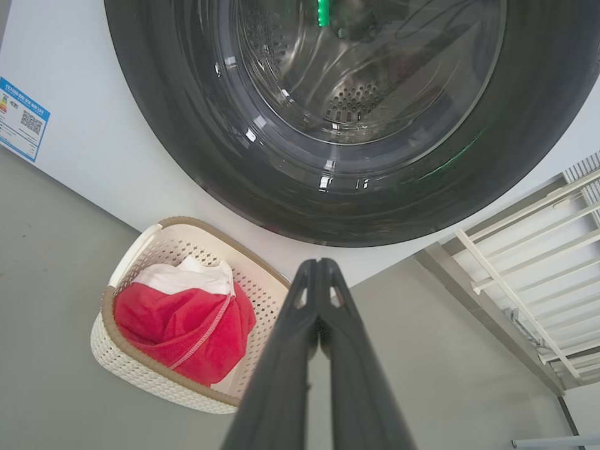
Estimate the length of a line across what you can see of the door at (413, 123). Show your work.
Physical span ≈ 46.2 cm
Edge pixels: (148, 123), (569, 123)
Span in pixels = 569 − 148 = 421 px
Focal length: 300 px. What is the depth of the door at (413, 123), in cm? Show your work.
Depth = focal length × physical span ÷ span in pixels = 300 × 46.2 ÷ 421 = 32.9 cm
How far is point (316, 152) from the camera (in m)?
0.413
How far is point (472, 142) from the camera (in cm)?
34.4
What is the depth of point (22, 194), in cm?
42.3
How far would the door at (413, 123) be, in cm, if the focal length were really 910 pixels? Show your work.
Depth = focal length × physical span ÷ span in pixels = 910 × 46.2 ÷ 421 = 99.9 cm
